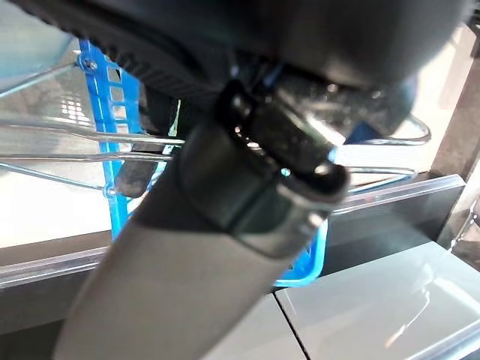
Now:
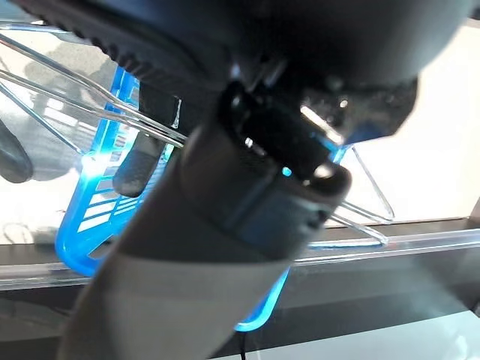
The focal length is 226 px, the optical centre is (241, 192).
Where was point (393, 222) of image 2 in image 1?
[375, 180]
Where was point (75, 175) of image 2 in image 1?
hidden
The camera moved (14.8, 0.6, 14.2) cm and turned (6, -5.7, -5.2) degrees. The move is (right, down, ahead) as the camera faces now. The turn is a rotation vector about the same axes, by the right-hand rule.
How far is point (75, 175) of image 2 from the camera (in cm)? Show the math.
Match in image 1: hidden, so can't triangulate
Depth ≈ 45.7 cm
